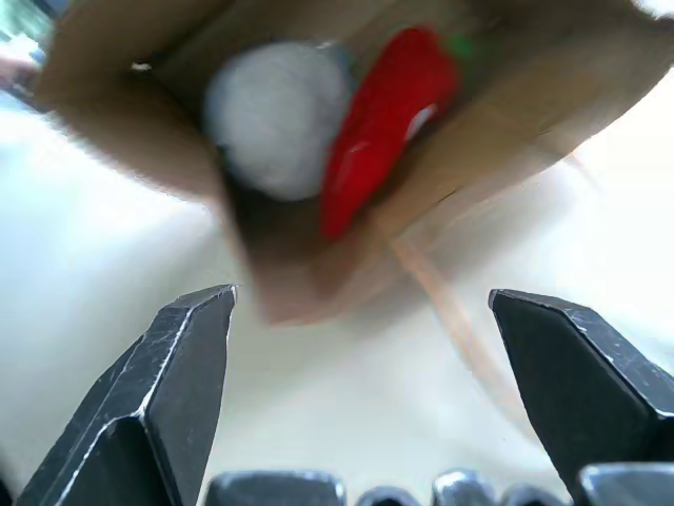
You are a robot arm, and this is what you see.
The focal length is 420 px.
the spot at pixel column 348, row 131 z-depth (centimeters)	18.8
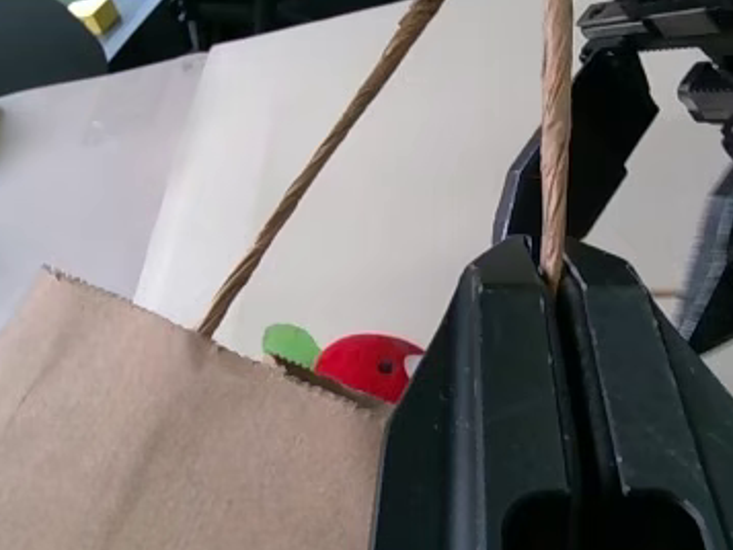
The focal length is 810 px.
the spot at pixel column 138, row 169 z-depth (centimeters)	54.9
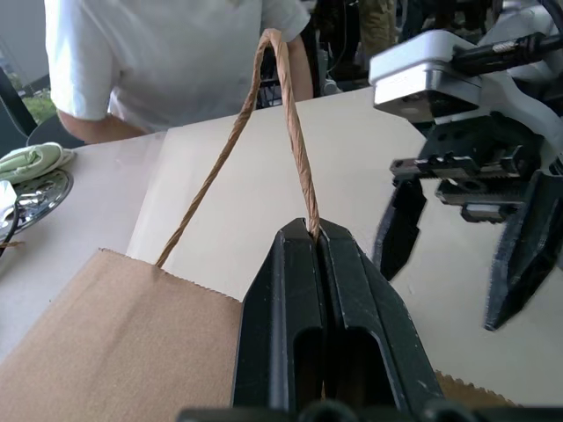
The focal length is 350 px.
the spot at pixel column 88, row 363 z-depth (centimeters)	10.1
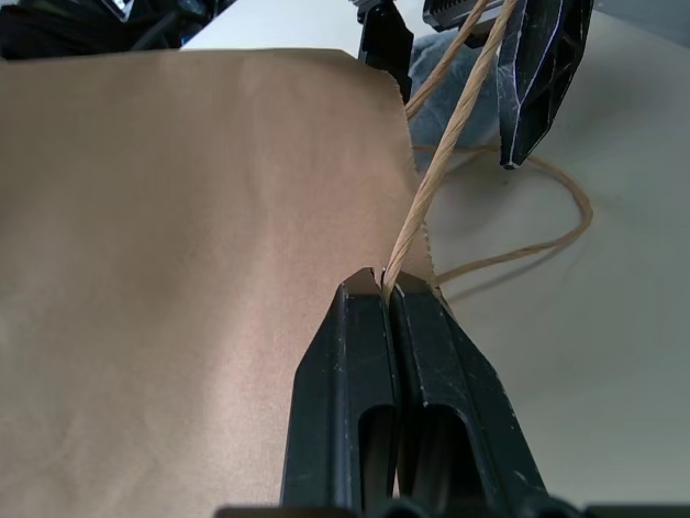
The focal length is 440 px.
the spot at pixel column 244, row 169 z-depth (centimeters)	13.5
